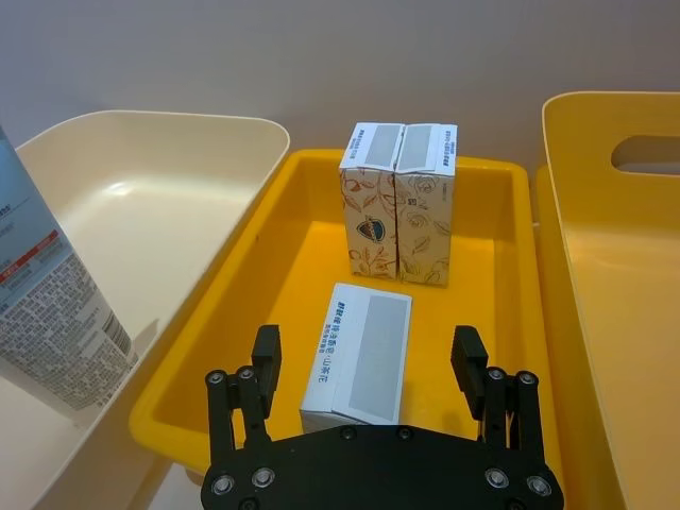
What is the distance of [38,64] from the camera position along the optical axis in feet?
1.31

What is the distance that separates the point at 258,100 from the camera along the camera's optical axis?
0.36 metres

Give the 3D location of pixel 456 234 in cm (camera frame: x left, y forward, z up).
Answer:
(-9.6, 34.9, 1.7)

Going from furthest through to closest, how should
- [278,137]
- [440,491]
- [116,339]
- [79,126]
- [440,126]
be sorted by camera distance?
[79,126] > [278,137] > [440,126] > [116,339] > [440,491]

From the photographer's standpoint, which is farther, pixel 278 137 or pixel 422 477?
pixel 278 137

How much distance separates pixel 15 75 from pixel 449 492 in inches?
20.99

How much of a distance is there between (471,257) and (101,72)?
37.6 centimetres

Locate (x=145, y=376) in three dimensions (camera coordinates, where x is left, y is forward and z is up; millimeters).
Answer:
(92, 195, -57)

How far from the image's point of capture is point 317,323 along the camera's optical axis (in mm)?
302

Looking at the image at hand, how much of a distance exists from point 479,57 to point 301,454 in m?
0.28

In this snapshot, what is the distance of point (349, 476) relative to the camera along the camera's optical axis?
0.11m

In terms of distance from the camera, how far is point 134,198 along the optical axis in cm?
43.6

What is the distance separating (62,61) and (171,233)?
19.4 cm

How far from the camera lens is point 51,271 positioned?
0.20 meters

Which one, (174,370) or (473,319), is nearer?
(174,370)

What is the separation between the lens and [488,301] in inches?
11.80

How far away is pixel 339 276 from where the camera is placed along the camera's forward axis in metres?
0.33

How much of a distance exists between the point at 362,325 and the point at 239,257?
113 millimetres

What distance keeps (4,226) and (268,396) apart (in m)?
0.14

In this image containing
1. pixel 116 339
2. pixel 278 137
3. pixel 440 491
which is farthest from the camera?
pixel 278 137

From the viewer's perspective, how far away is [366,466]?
0.11 metres

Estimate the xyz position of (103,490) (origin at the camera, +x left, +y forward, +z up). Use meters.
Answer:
(0.109, 0.189, -0.108)

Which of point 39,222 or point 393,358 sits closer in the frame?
point 393,358
